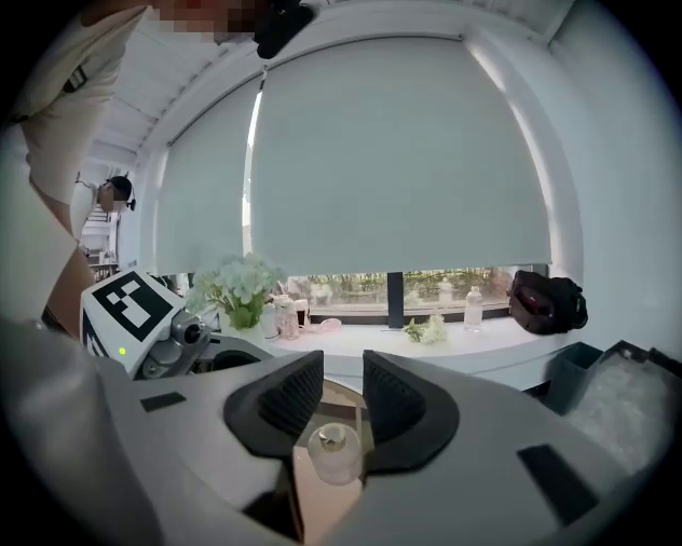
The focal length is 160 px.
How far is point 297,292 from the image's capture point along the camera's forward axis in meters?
1.18

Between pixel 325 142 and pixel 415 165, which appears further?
pixel 325 142

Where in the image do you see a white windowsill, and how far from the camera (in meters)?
(450, 340), 0.604 meters

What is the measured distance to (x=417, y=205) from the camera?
27.45 inches

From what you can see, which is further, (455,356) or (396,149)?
(396,149)

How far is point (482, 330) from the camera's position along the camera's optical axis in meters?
0.62

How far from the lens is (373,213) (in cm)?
75.4

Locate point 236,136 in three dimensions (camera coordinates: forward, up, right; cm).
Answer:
(95.1, 110.2, -84.4)

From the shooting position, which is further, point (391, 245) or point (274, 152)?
point (274, 152)

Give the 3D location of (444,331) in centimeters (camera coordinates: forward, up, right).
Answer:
(60.4, -25.1, 43.6)

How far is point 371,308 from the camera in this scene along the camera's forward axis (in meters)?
0.99

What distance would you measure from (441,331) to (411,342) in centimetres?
13.7

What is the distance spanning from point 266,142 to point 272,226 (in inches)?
24.49

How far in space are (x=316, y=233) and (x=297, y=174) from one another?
1.261 feet

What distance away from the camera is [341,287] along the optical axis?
3.571ft

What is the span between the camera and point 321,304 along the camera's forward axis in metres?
1.13

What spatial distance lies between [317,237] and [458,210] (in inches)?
27.98

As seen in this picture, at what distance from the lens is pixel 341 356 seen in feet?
2.00

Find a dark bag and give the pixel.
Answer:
(546, 301)

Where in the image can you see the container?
(335,453)
